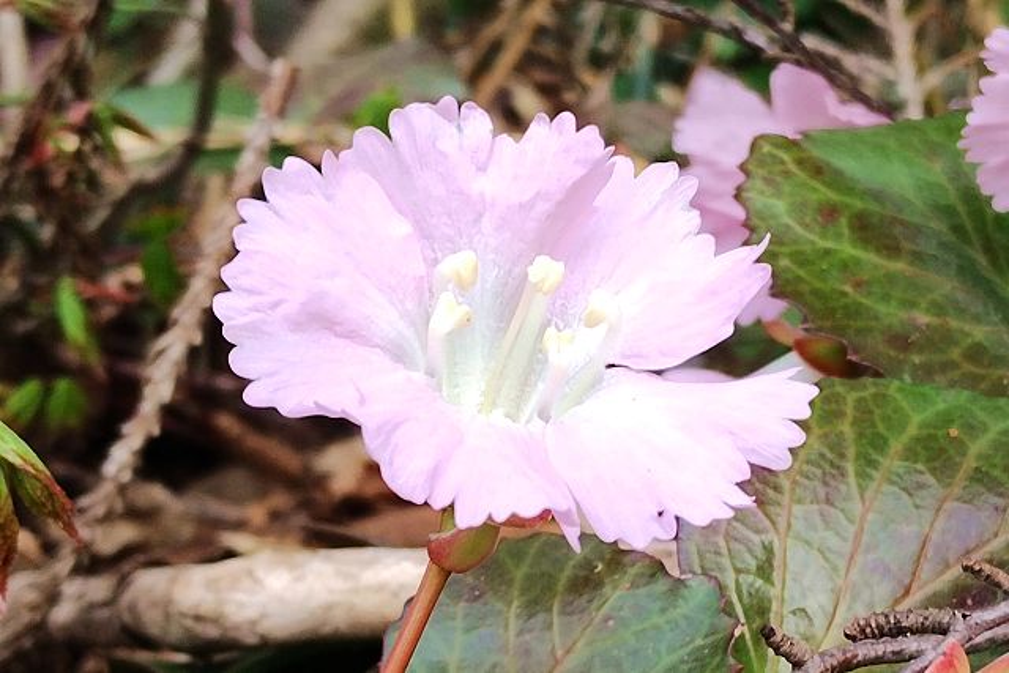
Tell me which of the pistil at pixel (522, 338) and the green leaf at pixel (74, 319) is more distant from the lens.
(1) the pistil (2) the green leaf
Answer: 2
Would the flower center at pixel (521, 347) make it through a 3.2 cm-wide passage?
(1) Yes (2) No
Answer: 1
Depth check: which is nearer the camera, the flower center at pixel (521, 347) or the thin stick at pixel (188, 312)?
(1) the thin stick (2) the flower center
Answer: 2
